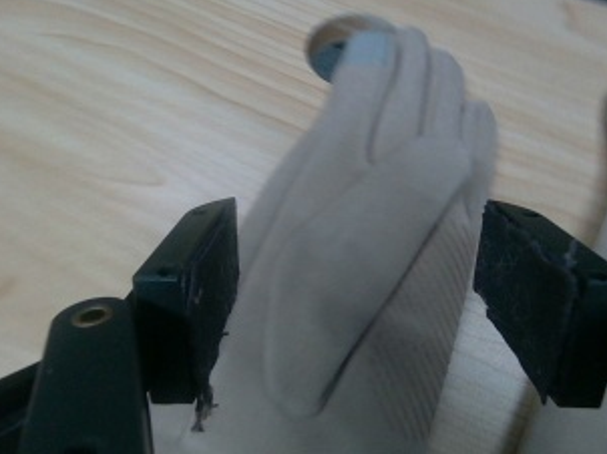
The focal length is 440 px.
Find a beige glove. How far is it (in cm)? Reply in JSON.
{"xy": [328, 374], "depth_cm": 13.2}
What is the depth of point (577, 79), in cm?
20.1
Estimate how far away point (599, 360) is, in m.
0.07
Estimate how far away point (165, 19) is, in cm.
22.4
